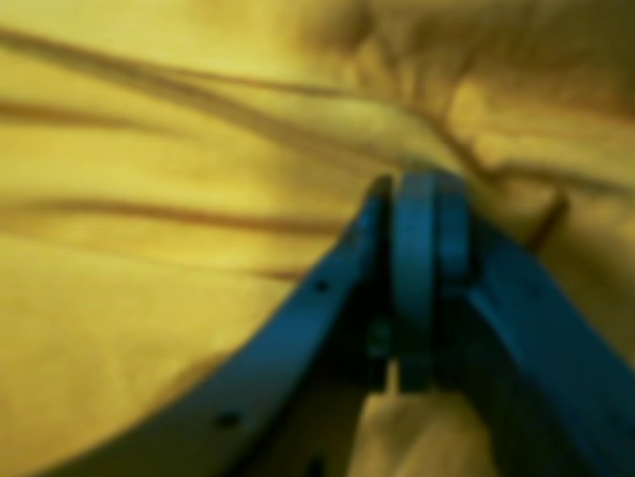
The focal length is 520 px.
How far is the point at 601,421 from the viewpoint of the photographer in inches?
2.04

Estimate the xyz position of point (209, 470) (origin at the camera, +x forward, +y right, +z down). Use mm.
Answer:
(53, -10, 23)

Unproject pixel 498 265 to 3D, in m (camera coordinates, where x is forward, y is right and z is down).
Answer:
(0.084, 0.031, 0.005)

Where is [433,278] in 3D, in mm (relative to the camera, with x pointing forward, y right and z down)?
(89, 21, 7)

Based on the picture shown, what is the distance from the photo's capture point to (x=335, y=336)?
3.05 inches

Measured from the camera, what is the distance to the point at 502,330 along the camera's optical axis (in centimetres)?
7.1

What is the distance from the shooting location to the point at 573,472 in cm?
5.2

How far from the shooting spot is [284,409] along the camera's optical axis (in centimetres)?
6.3

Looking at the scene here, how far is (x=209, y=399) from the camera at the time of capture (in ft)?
0.214

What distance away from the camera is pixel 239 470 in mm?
54

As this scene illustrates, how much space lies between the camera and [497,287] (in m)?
0.078

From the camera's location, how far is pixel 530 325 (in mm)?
69
